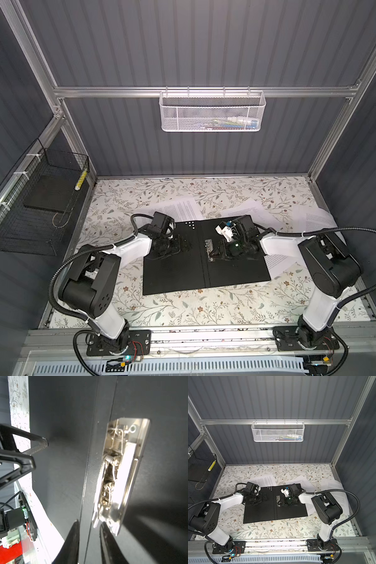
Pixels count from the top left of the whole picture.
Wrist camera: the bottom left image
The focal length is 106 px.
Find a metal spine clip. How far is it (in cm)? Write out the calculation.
Location: (121, 473)
Edges: (100, 469), (135, 478)
Size in the image = sqrt((135 - 100)**2 + (478 - 469)**2) = 36 px
Actual size ~ 3.3 cm
Depth = focal length * actual size / size in the image = 106 * 3.3 / 36 = 9.7 cm
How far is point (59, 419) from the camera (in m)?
0.15
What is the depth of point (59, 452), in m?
0.16
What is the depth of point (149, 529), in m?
0.08
